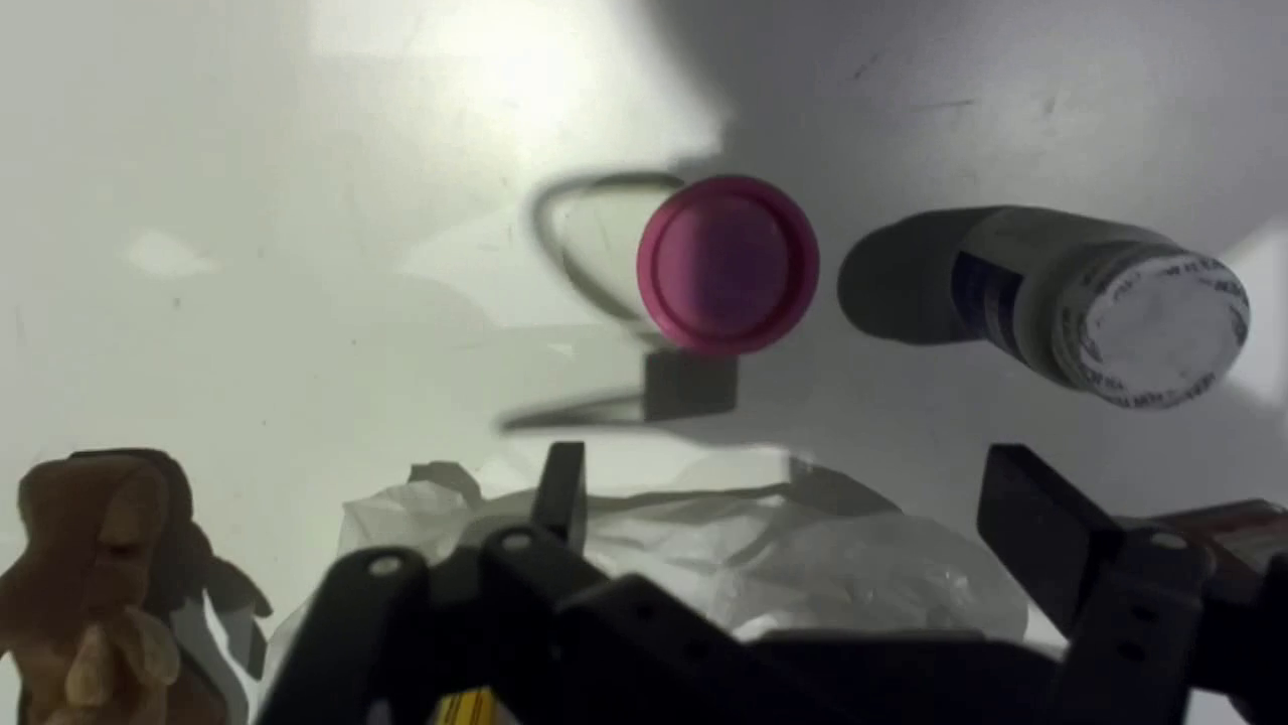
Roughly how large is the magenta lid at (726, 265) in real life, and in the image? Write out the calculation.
Physical size ≈ 5.0 cm
Edge pixels: (637, 265), (818, 265)
Size in the image = 818 - 637 = 181 px
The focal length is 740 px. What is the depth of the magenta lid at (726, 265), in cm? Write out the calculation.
Distance = focal length * physical size / size in the image = 740 * 5.0 / 181 = 20.4 cm
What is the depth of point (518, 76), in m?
0.242
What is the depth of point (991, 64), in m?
0.235
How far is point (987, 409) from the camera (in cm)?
27.3
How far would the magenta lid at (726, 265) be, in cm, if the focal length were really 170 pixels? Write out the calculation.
Distance = focal length * physical size / size in the image = 170 * 5.0 / 181 = 4.7 cm
